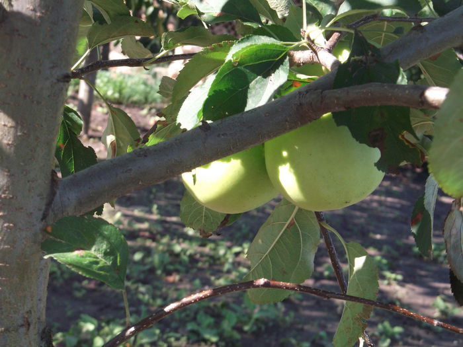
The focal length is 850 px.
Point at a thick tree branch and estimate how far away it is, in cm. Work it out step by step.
Position in the image: (225, 143)
Endpoints: (56, 195), (446, 90)
Size in the image = √((446 - 56)² + (195 - 90)²) = 404 px
True size ≈ 24.0 cm
Distance from the camera = focal length × true size / size in the image = 850 × 24.0 / 404 = 50.5 cm
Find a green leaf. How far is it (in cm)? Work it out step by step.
Position in the image: (376, 117)
Endpoints: (354, 38), (397, 166)
Size in the image = √((397 - 354)² + (166 - 38)²) = 135 px
True size ≈ 8.1 cm
Distance from the camera = focal length × true size / size in the image = 850 × 8.1 / 135 = 51.0 cm
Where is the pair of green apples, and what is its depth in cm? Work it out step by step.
Position in the image: (291, 171)
Endpoints: (186, 187), (378, 157)
Size in the image = √((378 - 186)² + (187 - 157)²) = 194 px
True size ≈ 13.0 cm
Distance from the camera = focal length × true size / size in the image = 850 × 13.0 / 194 = 57.0 cm
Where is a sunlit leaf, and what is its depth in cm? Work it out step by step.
Position in the image: (283, 250)
Endpoints: (259, 303), (301, 209)
Size in the image = √((301 - 259)² + (303 - 209)²) = 103 px
True size ≈ 8.1 cm
Distance from the camera = focal length × true size / size in the image = 850 × 8.1 / 103 = 66.8 cm
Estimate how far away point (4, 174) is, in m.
0.494
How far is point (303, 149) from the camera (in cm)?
55.6
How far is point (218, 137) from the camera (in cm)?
50.6
